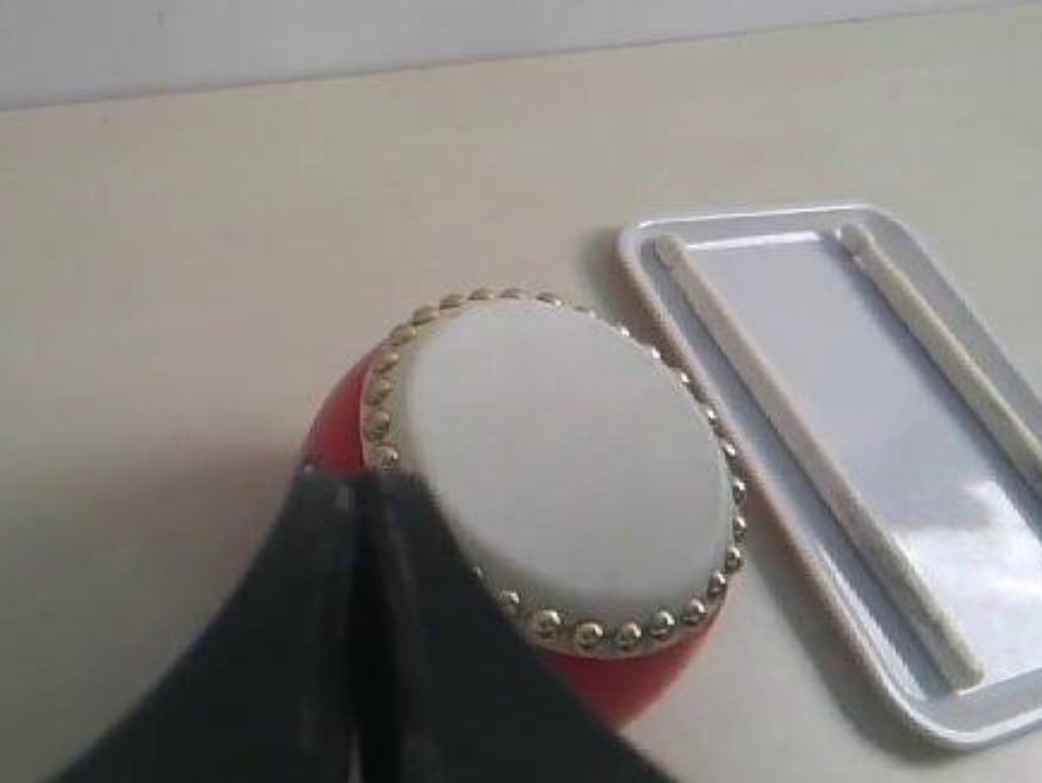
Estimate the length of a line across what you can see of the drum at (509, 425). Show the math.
Real size ≈ 12.3 cm
Opposite edges: (397, 327), (718, 609)
Size in the image = √((718 − 397)² + (609 − 327)²) = 427 px
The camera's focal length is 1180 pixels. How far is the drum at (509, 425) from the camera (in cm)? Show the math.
Depth = focal length × real size ÷ size in the image = 1180 × 12.3 ÷ 427 = 34.0 cm
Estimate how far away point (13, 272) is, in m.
0.47
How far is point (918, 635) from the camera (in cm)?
47.9
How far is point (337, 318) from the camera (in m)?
0.51
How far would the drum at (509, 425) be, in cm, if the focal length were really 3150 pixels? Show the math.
Depth = focal length × real size ÷ size in the image = 3150 × 12.3 ÷ 427 = 90.7 cm
